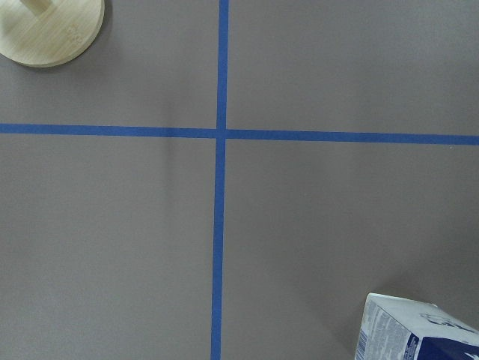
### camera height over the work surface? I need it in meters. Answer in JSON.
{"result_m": 0.366}

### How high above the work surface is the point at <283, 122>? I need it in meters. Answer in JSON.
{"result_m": 0.000}

